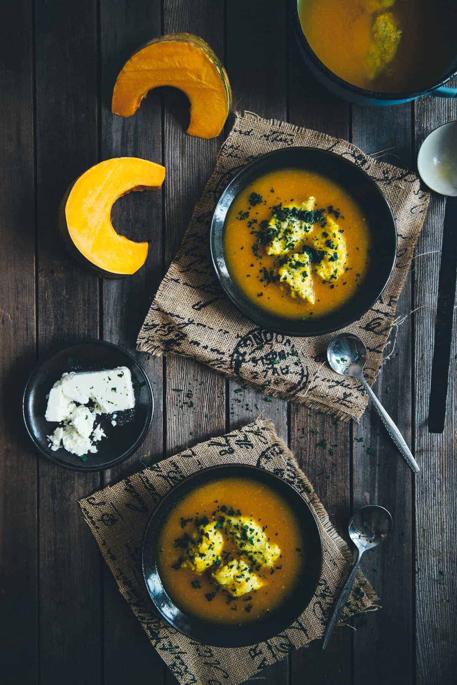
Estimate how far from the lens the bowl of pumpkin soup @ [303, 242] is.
67.9 cm

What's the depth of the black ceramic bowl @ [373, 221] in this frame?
67.6 cm

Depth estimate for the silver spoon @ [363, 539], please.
71.7 cm

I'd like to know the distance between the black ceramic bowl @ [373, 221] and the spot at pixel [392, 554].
35.7 cm

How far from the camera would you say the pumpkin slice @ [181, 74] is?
66.6 cm

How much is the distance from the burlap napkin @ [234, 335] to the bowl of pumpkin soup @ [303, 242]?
12.0 cm

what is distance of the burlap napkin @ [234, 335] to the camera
70.4 cm

